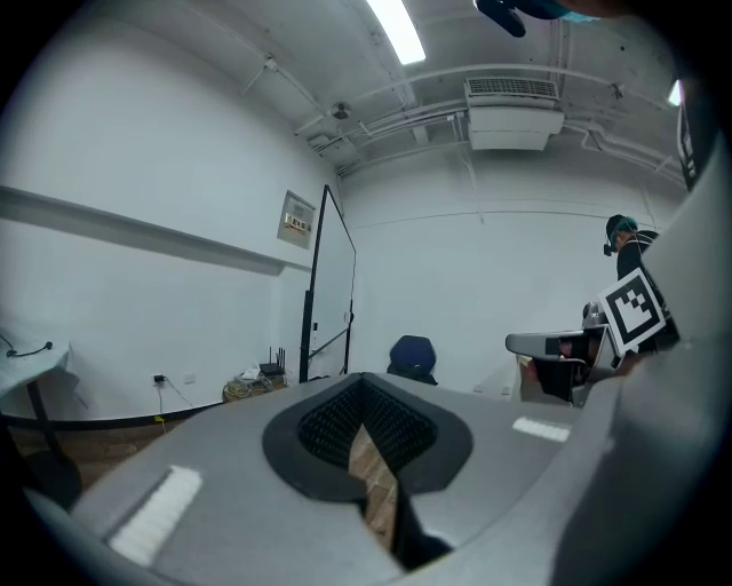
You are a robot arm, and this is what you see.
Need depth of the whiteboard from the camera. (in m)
1.16 meters.
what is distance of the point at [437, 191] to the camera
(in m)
1.85 meters.
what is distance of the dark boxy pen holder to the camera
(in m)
I can't answer that: there isn't a dark boxy pen holder in the photo.
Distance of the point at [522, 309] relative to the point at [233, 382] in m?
2.79 meters.
